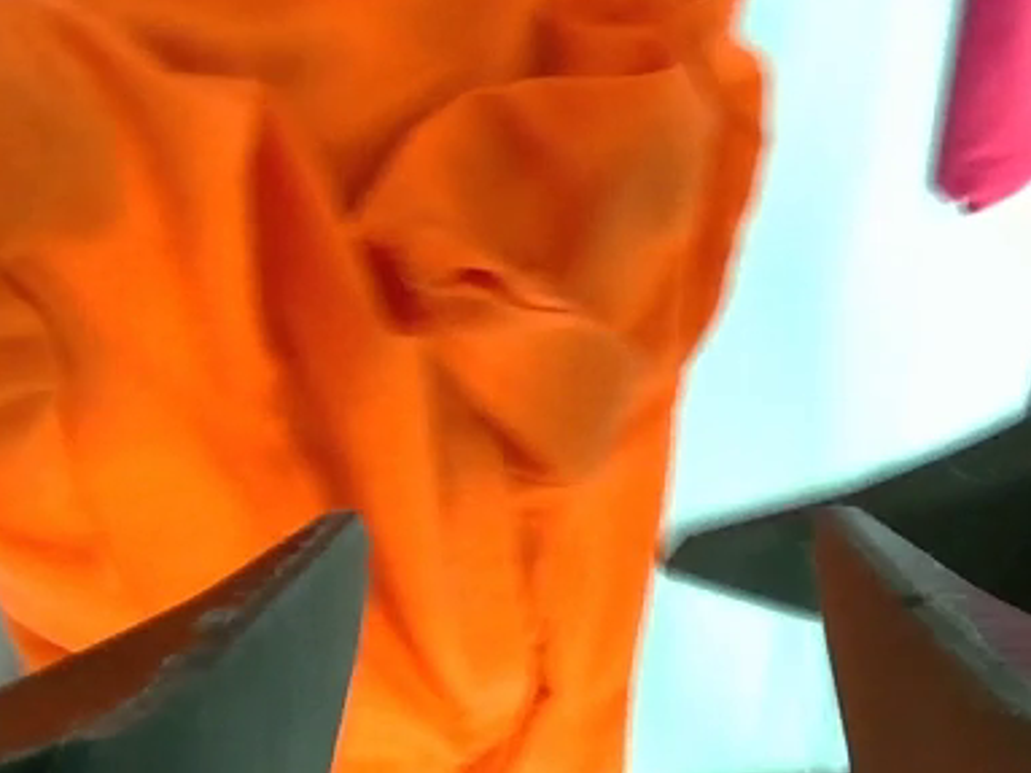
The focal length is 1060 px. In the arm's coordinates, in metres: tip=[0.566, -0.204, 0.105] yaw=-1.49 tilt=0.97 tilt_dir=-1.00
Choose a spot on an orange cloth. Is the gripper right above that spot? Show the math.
Orange cloth: at (246, 138)
Spot straight below the gripper: (249, 379)
Error right in the picture ≈ 0.005 m
Error up in the picture ≈ 0.044 m
Picture right, in the arm's axes = (cos(yaw), sin(yaw)) = (cos(-1.49), sin(-1.49)) = (0.081, -0.997)
Picture up, in the arm's axes = (-sin(yaw), cos(yaw)) = (0.997, 0.081)
Move = error right · picture right + error up · picture up = 0.005 · (0.081, -0.997) + 0.044 · (0.997, 0.081) = (0.044, -0.001) m
New position = tip + move = (0.566, -0.204) + (0.044, -0.001) = (0.610, -0.205) m
Distance to move = √(0.044² + (-0.001)²) = 0.044 m
Lined up (within 0.02 m)? 0.044 ≥ 0.02, so no
